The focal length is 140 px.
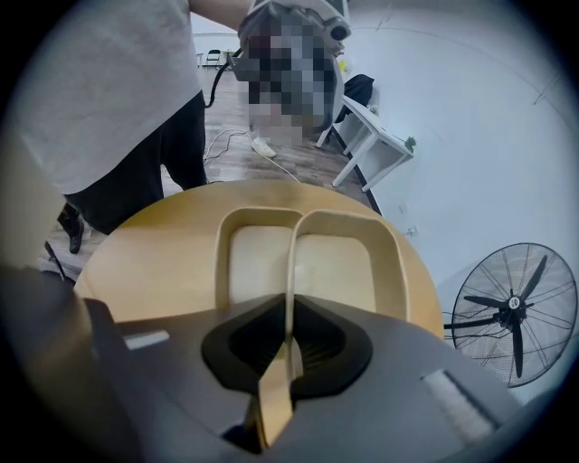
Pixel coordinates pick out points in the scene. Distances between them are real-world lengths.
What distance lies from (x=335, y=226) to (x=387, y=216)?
5.342 ft

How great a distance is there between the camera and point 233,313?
0.069 meters

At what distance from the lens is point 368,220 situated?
0.458ft

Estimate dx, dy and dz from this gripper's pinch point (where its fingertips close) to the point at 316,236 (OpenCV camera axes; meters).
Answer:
(0.033, -0.042, 0.041)

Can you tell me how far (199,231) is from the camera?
0.180m

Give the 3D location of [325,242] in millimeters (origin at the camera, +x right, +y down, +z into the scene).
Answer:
(36, 18, 147)

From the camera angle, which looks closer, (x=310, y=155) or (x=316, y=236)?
(x=316, y=236)

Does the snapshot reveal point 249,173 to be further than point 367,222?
Yes

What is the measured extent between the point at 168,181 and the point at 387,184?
85.01 inches

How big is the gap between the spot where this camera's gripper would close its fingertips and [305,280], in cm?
3.5

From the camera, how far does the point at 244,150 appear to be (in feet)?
4.064

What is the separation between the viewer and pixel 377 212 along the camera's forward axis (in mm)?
1489

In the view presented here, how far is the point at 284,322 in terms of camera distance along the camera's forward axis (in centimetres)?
9.5

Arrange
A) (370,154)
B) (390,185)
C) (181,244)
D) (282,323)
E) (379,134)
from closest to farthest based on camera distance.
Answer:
(282,323)
(181,244)
(379,134)
(390,185)
(370,154)

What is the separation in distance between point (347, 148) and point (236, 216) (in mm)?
2223

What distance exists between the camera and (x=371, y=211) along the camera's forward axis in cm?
32.2

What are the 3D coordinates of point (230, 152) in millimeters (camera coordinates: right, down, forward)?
(-604, -725, 1169)

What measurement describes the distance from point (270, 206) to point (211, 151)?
1.331 metres

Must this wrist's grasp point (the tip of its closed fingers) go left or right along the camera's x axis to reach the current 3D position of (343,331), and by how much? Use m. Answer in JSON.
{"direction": "right", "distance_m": 0.031}

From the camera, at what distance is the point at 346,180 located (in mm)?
1585

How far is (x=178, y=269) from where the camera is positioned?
0.150 metres

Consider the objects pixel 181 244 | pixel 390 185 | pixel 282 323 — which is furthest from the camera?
pixel 390 185

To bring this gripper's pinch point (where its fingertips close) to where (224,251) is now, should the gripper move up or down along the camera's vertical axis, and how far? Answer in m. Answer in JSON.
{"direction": "up", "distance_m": 0.023}

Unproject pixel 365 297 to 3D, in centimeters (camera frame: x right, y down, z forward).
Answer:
(8.5, 8.2, 13.7)

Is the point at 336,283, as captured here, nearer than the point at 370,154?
Yes

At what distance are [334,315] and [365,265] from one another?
100mm

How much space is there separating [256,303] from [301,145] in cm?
186.6
